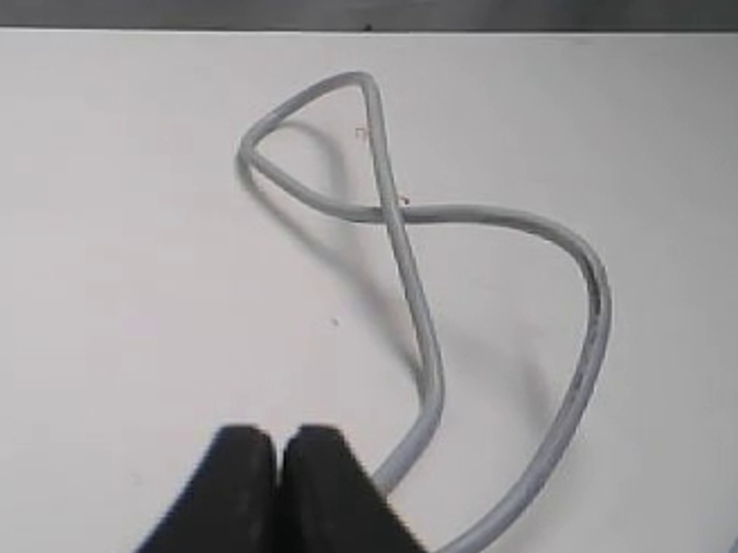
Question: Find the depth of the point at <223, 7>. No need to be exact. Say it as you would aloud.
Answer: ninety-four centimetres

Question: Checking: how far is the point at <610, 441> from my camera right now? No need to be exact. Say it as you would aloud.
Answer: thirty-nine centimetres

Question: The point at <475, 441> nearer to the lens than the point at <448, 37>? (yes/no)
Answer: yes

Question: Looking at this photo, what's the depth of the point at <626, 358>? No need to be exact. Say it as you would aloud.
Answer: forty-three centimetres

Question: Checking: how far is the point at <633, 16> from my camera right now? No need to be exact. Say it as you would aloud.
Answer: ninety-eight centimetres

